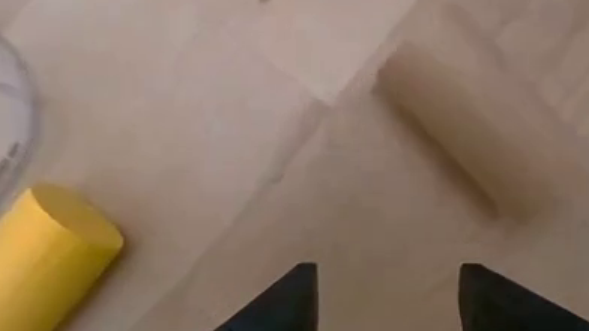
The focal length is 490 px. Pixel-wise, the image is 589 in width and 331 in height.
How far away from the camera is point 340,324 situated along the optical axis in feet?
0.487

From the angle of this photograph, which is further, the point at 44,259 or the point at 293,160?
the point at 293,160

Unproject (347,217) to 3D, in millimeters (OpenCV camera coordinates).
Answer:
(17, 16, 150)

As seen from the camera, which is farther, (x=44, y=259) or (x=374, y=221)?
(x=374, y=221)

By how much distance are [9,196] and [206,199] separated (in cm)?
5.9

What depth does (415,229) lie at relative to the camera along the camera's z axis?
149 mm

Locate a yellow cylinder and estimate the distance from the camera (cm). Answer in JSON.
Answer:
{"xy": [6, 292], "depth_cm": 12.9}

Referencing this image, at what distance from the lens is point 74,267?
0.133 m

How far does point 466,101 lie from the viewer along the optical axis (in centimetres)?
15.0

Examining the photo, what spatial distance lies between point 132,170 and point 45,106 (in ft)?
0.106

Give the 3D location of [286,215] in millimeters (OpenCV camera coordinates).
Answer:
(-2, 16, 151)

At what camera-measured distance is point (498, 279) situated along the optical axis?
0.090m

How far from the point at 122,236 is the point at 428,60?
108 millimetres

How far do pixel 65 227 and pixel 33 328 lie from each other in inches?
1.26

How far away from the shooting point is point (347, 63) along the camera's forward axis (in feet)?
0.500

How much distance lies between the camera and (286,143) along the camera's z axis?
5.99 inches

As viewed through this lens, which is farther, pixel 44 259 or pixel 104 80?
pixel 104 80

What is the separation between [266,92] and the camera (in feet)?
0.503

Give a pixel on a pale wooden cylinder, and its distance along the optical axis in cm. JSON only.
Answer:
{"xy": [472, 127], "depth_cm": 14.9}
